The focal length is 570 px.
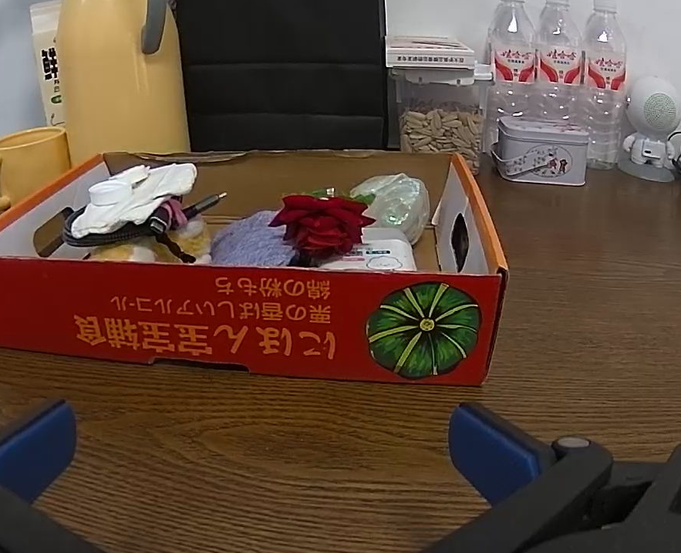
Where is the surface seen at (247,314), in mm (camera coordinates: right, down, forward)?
(-48, 20, 293)

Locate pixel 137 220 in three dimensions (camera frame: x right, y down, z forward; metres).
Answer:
(-0.120, -0.033, 0.326)

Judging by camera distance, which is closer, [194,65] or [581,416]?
[581,416]

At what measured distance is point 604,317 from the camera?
369mm

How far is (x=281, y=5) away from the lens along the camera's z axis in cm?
60.8

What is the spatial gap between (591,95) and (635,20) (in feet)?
0.465

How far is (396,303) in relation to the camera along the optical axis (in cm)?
28.3

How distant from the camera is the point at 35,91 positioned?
801mm

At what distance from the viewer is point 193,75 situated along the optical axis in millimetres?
656

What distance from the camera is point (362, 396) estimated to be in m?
0.299

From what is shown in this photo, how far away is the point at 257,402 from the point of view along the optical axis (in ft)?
0.963

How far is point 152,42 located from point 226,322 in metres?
0.354

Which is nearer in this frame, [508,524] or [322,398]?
[508,524]

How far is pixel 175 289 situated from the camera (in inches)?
11.37

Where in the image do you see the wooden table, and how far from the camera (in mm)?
(649,331), 352 mm

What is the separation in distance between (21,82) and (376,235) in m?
0.742

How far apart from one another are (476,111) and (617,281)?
0.279m
